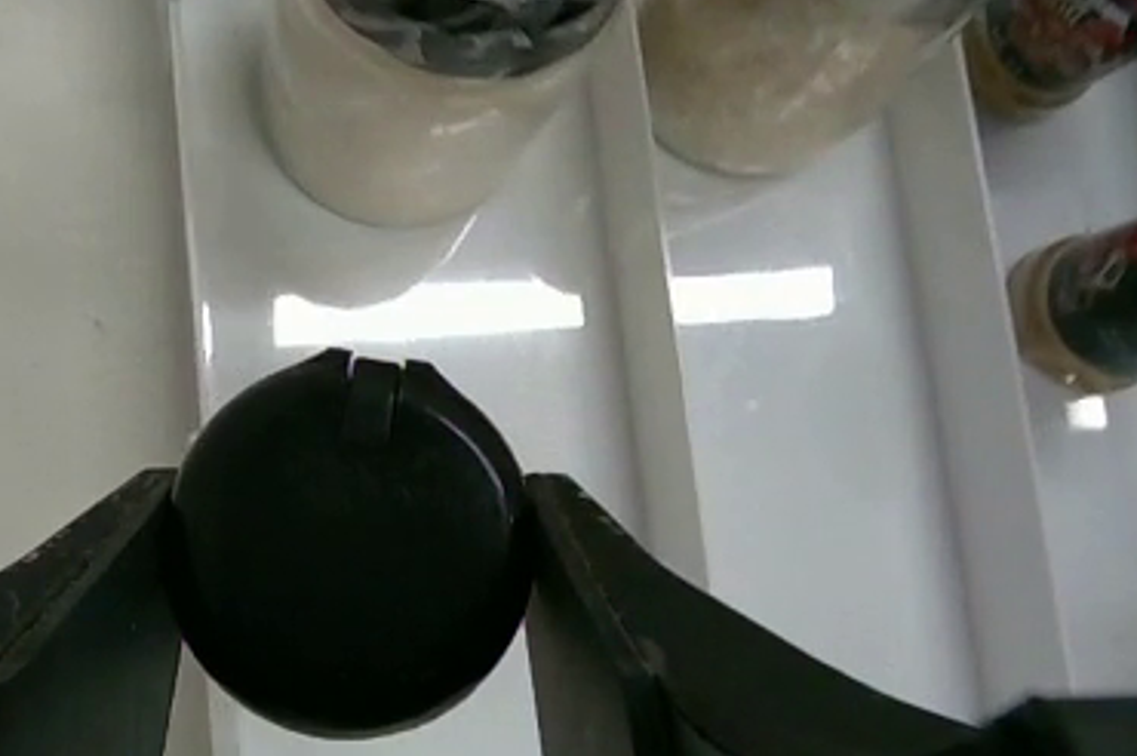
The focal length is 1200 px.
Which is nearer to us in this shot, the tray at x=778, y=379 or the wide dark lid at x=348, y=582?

The wide dark lid

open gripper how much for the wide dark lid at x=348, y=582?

3.7 cm

